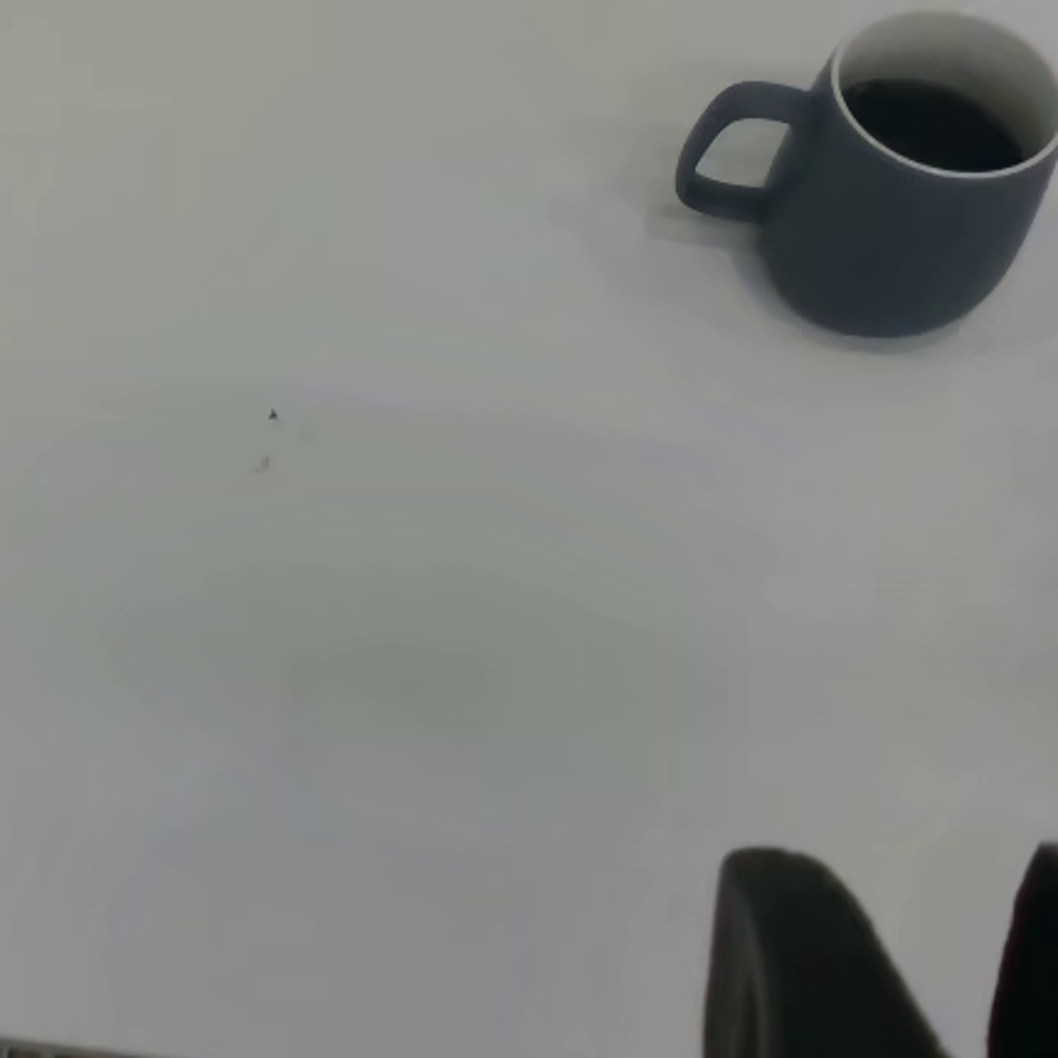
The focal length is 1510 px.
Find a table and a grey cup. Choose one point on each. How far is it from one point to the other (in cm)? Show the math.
Table: at (159, 741), depth ≈ 50.7 cm
Grey cup: at (908, 176), depth ≈ 50.5 cm
Offset across the image ≈ 31.2 cm
Depth offset = 50.7 - 50.5 = 0.2 cm
Straight-line distance = sqrt(offset across the image^2 + depth offset^2) = sqrt(31.2^2 + 0.2^2) = 31.2 cm
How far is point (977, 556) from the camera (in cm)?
53.6
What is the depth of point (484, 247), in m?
0.600
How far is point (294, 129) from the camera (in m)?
0.628
